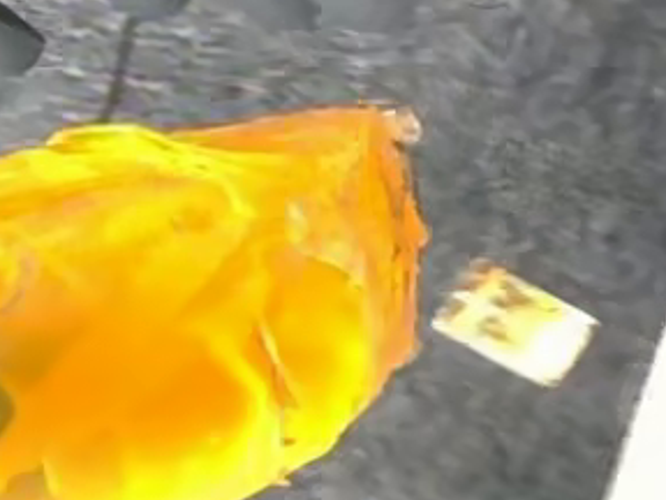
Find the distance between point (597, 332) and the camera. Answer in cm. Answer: 68.2
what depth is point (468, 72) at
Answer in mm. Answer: 648
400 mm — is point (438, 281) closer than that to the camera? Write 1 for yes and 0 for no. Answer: 0
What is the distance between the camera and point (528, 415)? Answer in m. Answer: 0.702
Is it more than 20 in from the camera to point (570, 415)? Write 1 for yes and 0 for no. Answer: 1
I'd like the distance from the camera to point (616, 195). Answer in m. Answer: 0.658
